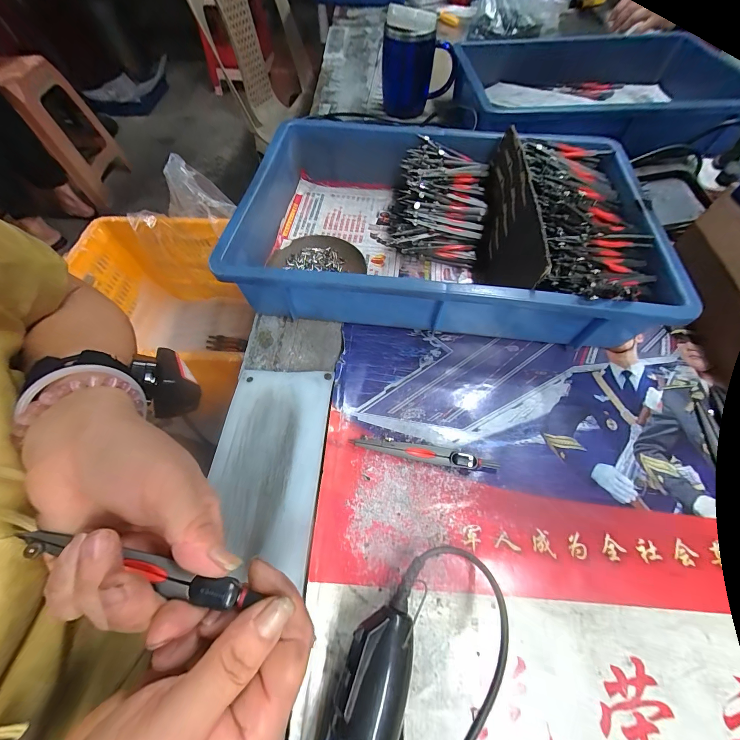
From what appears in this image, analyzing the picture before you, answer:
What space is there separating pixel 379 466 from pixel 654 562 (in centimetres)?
22.6

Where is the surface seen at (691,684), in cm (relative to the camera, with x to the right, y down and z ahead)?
(21.7, 21.2, 21.3)

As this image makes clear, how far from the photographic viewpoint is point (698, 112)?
47.5 centimetres

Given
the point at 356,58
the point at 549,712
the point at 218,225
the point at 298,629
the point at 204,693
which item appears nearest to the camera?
the point at 204,693

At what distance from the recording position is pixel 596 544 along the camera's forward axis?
0.252 meters

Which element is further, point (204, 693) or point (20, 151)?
point (20, 151)

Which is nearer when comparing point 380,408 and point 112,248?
point 380,408

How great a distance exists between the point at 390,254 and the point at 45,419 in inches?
13.96

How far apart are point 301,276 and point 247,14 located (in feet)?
4.526

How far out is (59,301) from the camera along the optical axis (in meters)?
0.262

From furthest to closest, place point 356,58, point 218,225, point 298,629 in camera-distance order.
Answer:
point 356,58 > point 218,225 > point 298,629

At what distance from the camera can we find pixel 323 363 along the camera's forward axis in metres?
0.333

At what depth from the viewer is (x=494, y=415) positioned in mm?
305

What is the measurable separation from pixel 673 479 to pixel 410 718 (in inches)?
11.09

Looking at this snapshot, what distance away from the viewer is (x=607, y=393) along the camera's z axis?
1.043 ft

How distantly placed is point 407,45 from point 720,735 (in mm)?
883

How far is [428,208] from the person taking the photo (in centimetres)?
39.1

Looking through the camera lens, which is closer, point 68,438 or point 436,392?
point 68,438

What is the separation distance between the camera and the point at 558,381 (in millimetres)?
323

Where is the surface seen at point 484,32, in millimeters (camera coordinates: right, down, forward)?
(300, -883, 824)

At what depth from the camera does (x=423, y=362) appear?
0.333 m

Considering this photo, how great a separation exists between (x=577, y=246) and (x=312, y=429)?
30.5cm

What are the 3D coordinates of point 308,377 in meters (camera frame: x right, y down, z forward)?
(-0.061, 0.007, 0.315)
